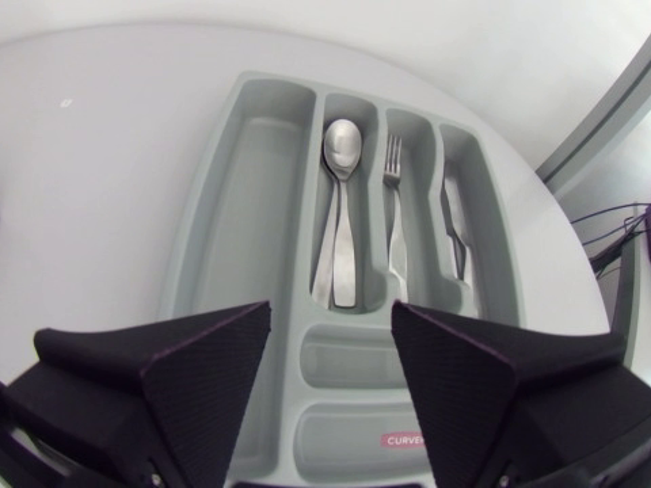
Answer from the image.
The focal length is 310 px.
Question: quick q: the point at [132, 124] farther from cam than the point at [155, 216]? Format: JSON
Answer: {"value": true}

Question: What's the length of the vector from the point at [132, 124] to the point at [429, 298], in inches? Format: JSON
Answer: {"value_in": 14.4}

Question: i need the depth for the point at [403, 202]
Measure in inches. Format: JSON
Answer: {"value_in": 12.2}

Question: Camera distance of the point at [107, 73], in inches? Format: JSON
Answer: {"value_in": 12.6}

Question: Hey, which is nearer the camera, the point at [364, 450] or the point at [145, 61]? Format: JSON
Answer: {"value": "point at [364, 450]"}

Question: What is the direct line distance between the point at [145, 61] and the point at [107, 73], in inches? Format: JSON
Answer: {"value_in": 2.5}

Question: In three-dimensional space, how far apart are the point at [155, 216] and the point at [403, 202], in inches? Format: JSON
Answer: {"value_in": 9.5}

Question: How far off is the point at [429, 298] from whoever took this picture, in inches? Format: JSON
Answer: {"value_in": 10.2}

